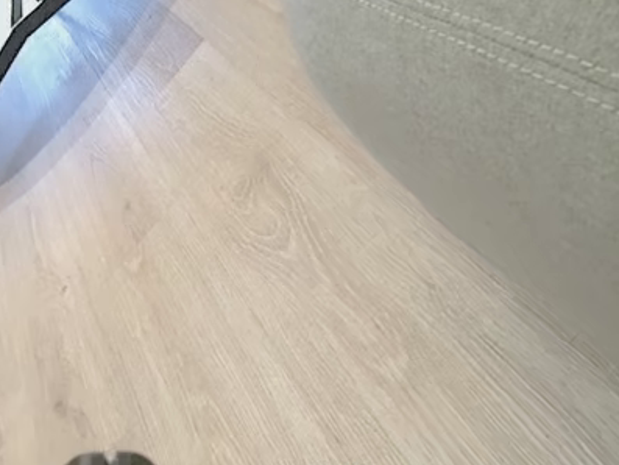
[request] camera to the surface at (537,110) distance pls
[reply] approx. 31 cm
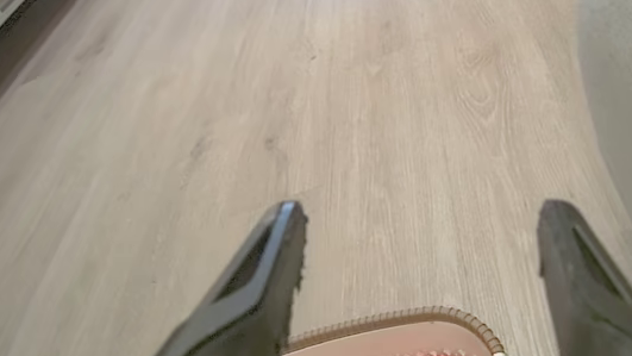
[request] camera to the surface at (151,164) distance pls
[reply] approx. 120 cm
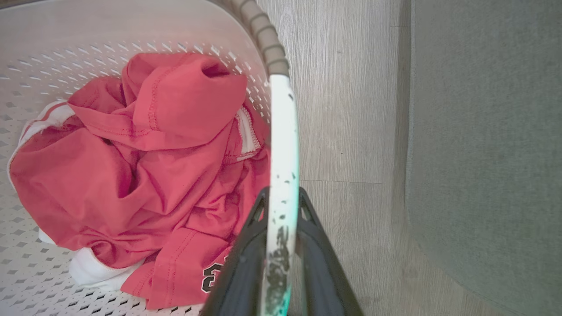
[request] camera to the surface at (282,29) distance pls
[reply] approx. 46 cm
